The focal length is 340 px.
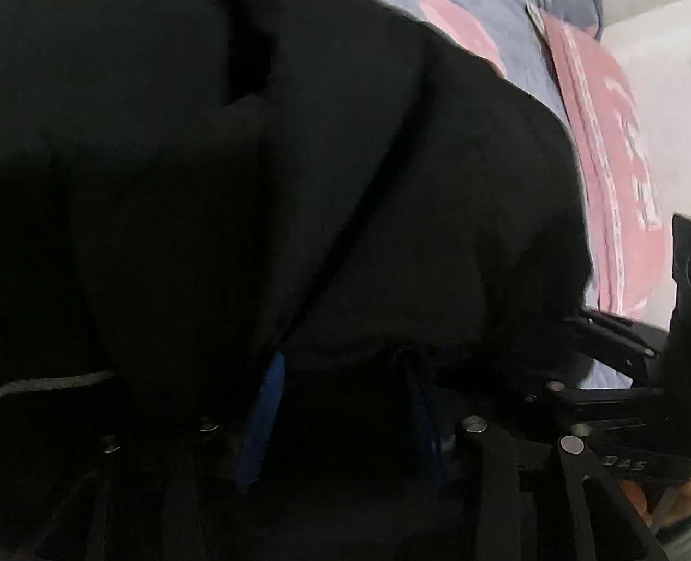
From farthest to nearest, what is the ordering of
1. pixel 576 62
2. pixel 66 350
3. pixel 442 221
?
pixel 576 62 → pixel 442 221 → pixel 66 350

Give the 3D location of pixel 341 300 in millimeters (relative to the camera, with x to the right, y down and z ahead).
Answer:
(-1, 7, 120)

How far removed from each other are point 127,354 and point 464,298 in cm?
12.7

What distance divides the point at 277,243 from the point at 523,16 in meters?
0.765

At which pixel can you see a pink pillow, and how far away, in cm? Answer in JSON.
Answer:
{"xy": [607, 155], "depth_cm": 46.1}

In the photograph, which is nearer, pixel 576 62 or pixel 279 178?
pixel 279 178

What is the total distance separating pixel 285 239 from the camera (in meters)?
0.104

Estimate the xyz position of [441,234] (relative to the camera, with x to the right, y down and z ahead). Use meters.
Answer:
(0.037, -0.018, 0.125)

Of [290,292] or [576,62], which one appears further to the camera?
[576,62]

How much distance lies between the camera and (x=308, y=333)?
0.119 metres

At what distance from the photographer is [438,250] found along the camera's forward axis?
126mm

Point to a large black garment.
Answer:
[252, 161]

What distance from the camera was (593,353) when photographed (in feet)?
0.541

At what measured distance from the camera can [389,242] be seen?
0.399 ft

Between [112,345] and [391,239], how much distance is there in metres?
0.105

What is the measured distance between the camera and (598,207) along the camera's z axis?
47.1 cm

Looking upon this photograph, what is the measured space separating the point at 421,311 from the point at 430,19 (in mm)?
319

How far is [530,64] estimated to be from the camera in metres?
0.435

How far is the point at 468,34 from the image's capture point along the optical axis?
0.310m
